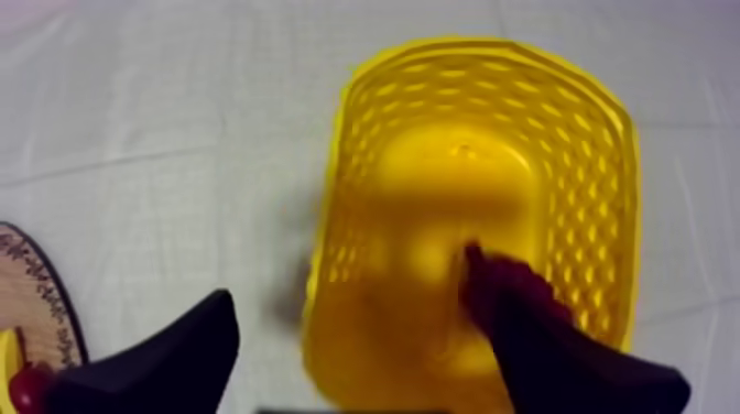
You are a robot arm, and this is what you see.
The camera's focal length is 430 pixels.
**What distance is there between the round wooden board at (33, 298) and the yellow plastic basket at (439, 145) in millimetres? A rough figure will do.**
377

